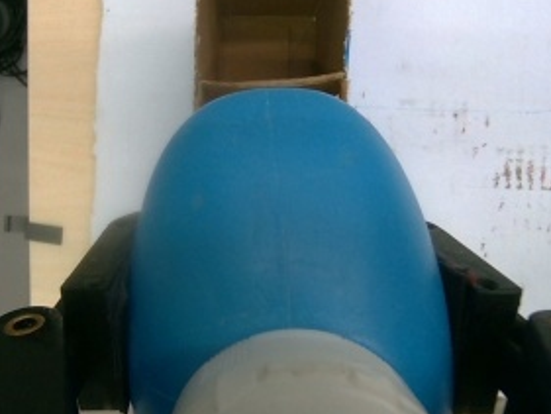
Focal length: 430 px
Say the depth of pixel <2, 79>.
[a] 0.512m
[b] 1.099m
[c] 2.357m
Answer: [b] 1.099m
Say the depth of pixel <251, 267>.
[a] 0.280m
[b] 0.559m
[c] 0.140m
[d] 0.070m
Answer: [d] 0.070m
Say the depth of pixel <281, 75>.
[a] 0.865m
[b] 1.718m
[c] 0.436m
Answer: [c] 0.436m
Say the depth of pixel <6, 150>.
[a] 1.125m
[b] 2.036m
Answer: [a] 1.125m
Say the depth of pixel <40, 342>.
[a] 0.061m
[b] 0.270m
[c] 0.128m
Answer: [a] 0.061m
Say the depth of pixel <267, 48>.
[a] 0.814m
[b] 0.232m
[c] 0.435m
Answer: [c] 0.435m
